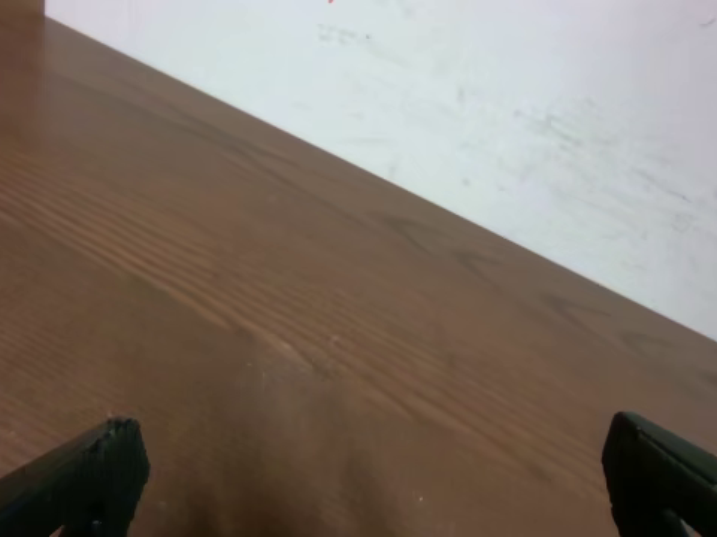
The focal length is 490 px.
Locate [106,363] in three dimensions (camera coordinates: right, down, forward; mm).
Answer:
(-142, 54, 275)

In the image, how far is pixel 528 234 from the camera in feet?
1.986

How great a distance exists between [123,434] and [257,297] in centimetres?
27.7

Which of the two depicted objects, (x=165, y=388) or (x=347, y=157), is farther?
(x=347, y=157)

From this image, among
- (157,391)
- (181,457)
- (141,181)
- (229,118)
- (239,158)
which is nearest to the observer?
(181,457)

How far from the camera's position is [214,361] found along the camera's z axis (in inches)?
11.92

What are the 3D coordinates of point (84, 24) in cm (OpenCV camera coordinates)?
(-35.3, -31.4, 62.3)

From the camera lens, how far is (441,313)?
43.4cm

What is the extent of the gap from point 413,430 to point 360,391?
43 millimetres

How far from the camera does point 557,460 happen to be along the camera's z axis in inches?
13.60

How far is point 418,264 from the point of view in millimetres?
485

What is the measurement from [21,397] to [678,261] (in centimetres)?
65.0

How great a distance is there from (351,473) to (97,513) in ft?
0.696

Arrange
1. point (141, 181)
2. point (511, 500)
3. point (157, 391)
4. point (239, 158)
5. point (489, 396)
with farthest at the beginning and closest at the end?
1. point (239, 158)
2. point (141, 181)
3. point (489, 396)
4. point (511, 500)
5. point (157, 391)

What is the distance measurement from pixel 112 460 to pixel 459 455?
0.886ft

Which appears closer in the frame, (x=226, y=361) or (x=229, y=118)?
(x=226, y=361)

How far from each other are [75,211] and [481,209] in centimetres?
43.9

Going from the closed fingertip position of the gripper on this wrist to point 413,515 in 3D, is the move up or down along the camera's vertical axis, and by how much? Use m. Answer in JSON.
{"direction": "down", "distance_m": 0.105}

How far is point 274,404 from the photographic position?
0.294m

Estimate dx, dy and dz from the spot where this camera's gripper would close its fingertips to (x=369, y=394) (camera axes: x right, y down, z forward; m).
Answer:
(0.007, 0.052, 0.234)

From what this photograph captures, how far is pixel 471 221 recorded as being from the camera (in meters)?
0.616

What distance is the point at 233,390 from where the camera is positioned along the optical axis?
0.292 m

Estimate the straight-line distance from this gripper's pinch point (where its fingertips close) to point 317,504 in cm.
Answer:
18.5

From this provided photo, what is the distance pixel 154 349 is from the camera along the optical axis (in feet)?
0.963

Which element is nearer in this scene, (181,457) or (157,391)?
(181,457)

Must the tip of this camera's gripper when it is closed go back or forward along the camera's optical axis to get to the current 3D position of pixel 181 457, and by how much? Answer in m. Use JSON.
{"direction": "forward", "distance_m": 0.153}

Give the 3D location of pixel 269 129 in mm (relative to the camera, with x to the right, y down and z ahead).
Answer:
(-112, -176, 612)
